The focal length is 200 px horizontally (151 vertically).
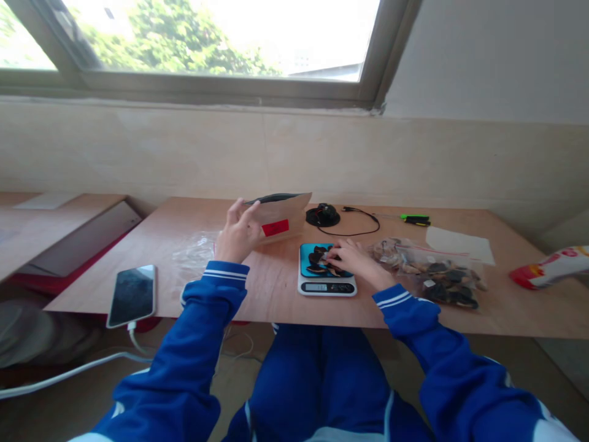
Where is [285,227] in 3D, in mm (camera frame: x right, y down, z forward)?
(-24, 21, 498)

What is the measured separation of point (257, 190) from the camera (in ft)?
2.38

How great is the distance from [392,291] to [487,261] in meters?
0.40

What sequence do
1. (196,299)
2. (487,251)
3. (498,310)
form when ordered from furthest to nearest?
1. (487,251)
2. (498,310)
3. (196,299)

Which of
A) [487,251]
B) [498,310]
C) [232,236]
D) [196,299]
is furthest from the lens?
[487,251]

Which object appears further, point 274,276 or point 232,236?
point 274,276

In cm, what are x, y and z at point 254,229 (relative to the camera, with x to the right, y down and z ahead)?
(-7.7, 2.2, 38.0)

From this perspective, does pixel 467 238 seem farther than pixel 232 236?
Yes

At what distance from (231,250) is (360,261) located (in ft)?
0.78

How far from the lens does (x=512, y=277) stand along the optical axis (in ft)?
1.53

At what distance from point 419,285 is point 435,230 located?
294mm

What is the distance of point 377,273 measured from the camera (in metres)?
0.34

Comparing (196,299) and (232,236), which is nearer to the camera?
(196,299)

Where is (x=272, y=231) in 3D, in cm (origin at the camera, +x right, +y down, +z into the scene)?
(-5.6, 3.6, 50.2)

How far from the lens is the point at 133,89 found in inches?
19.43

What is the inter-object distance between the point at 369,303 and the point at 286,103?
659 mm

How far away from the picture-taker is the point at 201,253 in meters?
0.54

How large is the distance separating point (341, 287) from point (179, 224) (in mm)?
543

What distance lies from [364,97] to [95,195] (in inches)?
38.58

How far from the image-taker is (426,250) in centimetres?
49.4

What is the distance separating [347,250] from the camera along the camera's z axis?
40.3 centimetres

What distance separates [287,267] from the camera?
20.00 inches

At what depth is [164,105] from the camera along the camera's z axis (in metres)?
0.51
